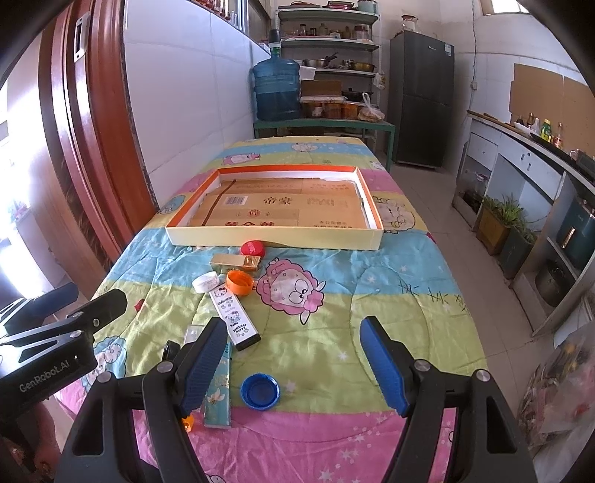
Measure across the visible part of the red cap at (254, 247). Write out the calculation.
Physical size ≈ 3.1 cm
Edge pixels: (240, 246), (264, 249)
Apparent size = √((264 - 240)² + (249 - 246)²) = 24 px
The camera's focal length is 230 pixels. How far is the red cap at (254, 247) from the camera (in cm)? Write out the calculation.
Distance from the camera = focal length × physical size / apparent size = 230 × 3.1 / 24 = 29.7 cm
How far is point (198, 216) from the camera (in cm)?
36.0
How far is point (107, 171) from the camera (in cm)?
26.9
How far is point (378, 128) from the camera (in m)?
1.08
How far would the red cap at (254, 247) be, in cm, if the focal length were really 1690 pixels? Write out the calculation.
Distance from the camera = focal length × physical size / apparent size = 1690 × 3.1 / 24 = 218.3 cm
